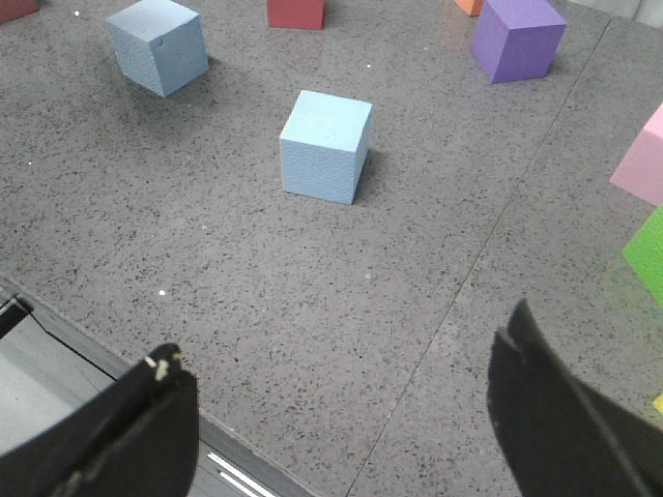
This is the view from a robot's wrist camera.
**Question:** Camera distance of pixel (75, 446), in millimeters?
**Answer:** The z-distance from the camera to pixel (75, 446) is 74 mm.

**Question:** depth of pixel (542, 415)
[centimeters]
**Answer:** Pixel (542, 415) lies at roughly 8.9 cm from the camera.

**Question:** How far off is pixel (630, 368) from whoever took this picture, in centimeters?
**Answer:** Looking through the camera, pixel (630, 368) is about 33.9 cm away.

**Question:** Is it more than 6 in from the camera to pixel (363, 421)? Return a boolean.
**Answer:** True

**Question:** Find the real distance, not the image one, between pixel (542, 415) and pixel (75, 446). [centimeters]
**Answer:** As the crow flies, pixel (542, 415) to pixel (75, 446) is 7.5 cm.

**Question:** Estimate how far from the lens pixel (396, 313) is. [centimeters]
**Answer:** From the viewpoint of this photo, pixel (396, 313) is 35.9 cm away.

